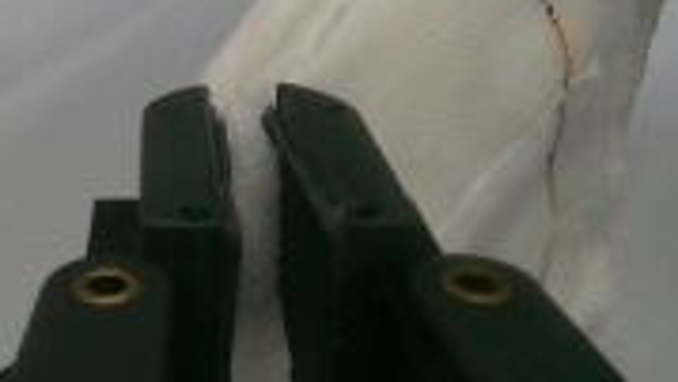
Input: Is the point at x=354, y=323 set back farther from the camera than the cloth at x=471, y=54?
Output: no
